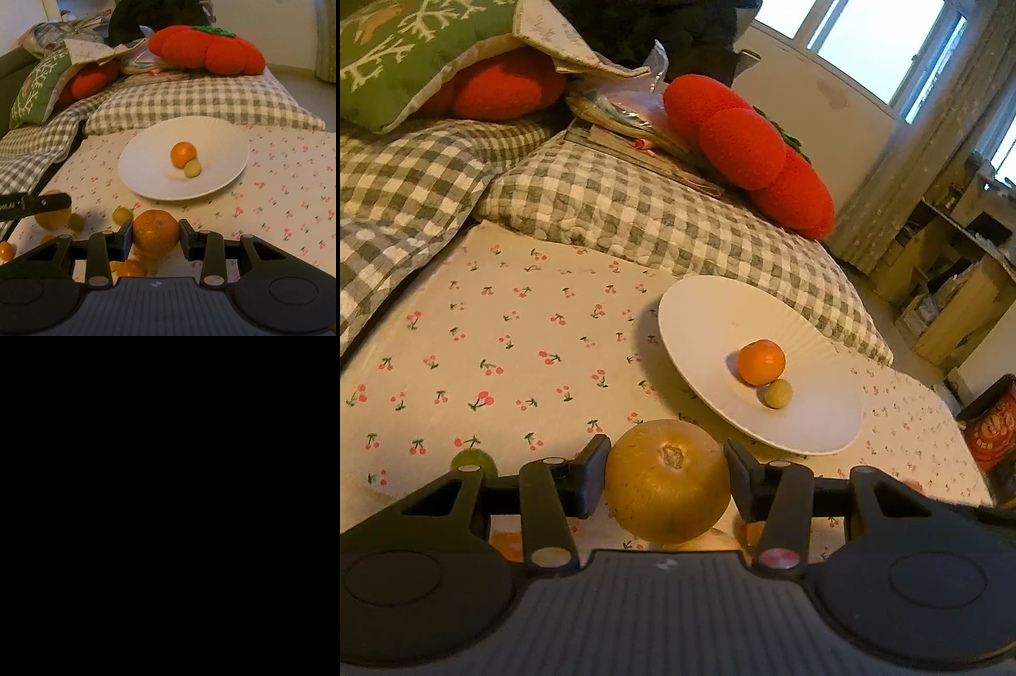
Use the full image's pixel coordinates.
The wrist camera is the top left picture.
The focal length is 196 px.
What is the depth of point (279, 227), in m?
0.213
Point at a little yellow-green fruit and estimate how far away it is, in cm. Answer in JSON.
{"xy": [192, 169], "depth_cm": 29.5}
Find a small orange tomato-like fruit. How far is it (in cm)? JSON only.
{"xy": [5, 250], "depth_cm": 26.1}
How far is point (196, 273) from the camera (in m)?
0.202
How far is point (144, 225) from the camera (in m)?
0.122
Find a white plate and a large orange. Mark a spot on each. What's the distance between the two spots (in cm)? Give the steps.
White plate: at (146, 168), depth ≈ 33.0 cm
Large orange: at (155, 232), depth ≈ 11.8 cm
Offset across the image ≈ 5.3 cm
Depth offset = 33.0 - 11.8 = 21.2 cm
Distance = √(offset across the image² + depth offset²) = √(5.3² + 21.2²) = 21.9 cm
